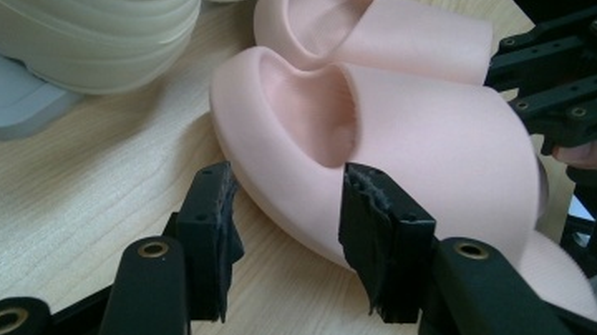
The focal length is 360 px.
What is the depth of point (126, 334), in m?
0.054
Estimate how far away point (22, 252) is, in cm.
14.8
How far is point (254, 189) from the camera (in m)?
0.165
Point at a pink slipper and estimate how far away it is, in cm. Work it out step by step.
Position in the image: (324, 25)
Edges: (254, 22), (490, 43)
Span in the image = √((490 - 254)² + (43 - 22)²) = 237 px
Actual span ≈ 13.9 cm
Depth = focal length · actual span / span in the image = 360 · 13.9 / 237 = 21.1 cm
